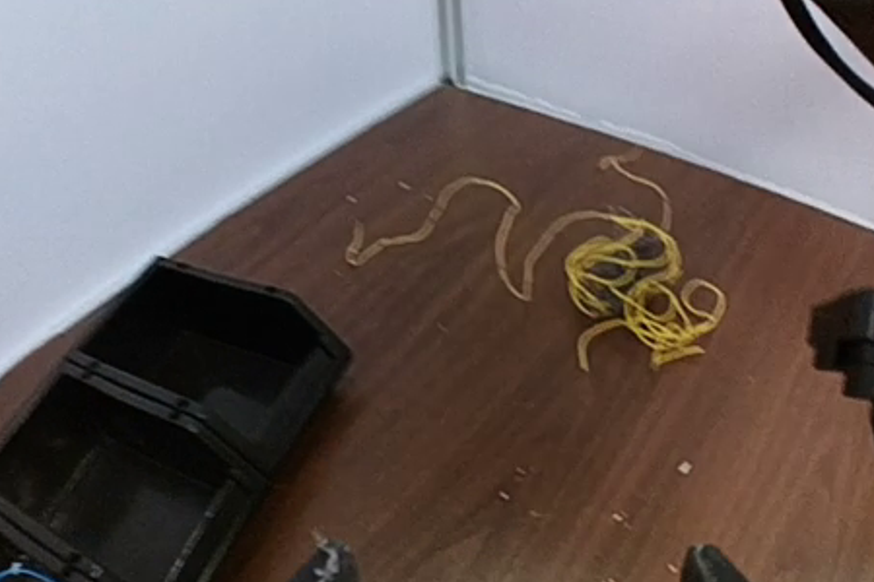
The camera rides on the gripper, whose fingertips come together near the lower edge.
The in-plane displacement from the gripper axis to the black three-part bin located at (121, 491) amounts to 288 mm to the left and 243 mm down.
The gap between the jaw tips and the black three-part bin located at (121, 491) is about 435 mm.
